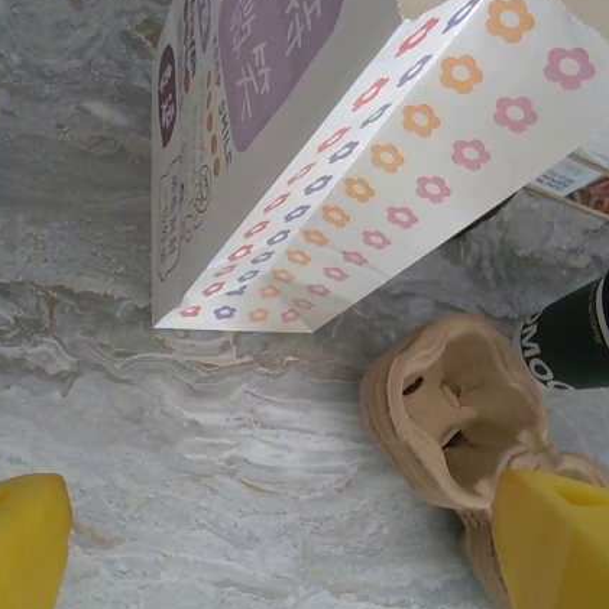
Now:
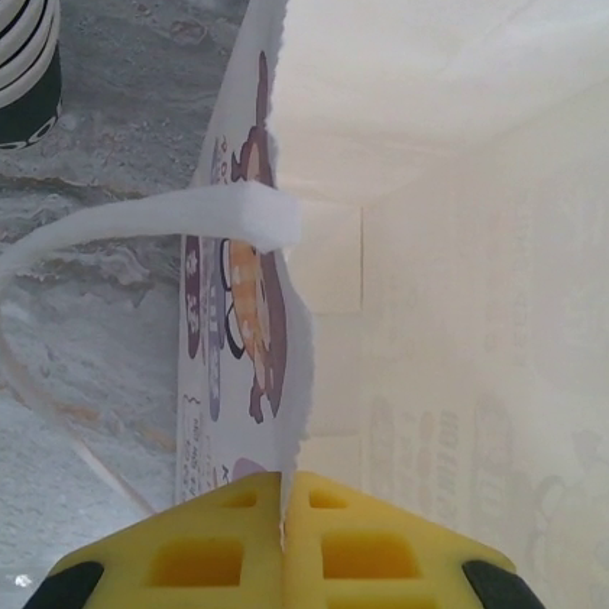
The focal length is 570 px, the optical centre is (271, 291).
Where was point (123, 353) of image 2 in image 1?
[52, 445]
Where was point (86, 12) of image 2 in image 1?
[7, 130]
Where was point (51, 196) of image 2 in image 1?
out of view
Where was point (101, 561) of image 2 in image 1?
on the gripper
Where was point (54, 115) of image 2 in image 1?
out of view
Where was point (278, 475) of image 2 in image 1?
on the gripper
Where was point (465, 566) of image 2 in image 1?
on the gripper
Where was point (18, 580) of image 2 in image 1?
out of view
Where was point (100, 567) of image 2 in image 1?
on the gripper
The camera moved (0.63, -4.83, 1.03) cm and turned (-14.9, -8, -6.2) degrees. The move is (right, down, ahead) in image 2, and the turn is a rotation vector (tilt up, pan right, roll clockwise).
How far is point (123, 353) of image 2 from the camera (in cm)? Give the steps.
Same point in image 1: (52, 445)
Lens distortion: small
With the camera's turn undone = (52, 445) rotated by (14.9, 8, 6.2) degrees = (138, 272)
Shift in y = 272 - 353 = -81 px
Pixels from centre = 272 - 291 = -19 px
Depth = (focal length · move down - pixels from centre · move ahead) / shift = (570 · (-4.83) - (-19) · 1.03) / (-81) = (-2753.1 - (-19.57)) / (-81) = -2733.53 / (-81) = 33.7 cm
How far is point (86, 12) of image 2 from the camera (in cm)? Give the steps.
Same point in image 1: (7, 130)
Lens distortion: small
With the camera's turn undone = (7, 130) rotated by (14.9, 8, 6.2) degrees = (101, -59)
Shift in y = -59 - 12 = -71 px
Pixels from centre = -59 - 291 = -350 px
Depth = (focal length · move down - pixels from centre · move ahead) / shift = (570 · (-4.83) - (-350) · 1.03) / (-71) = (-2753.1 - (-360.5)) / (-71) = -2392.6 / (-71) = 33.7 cm
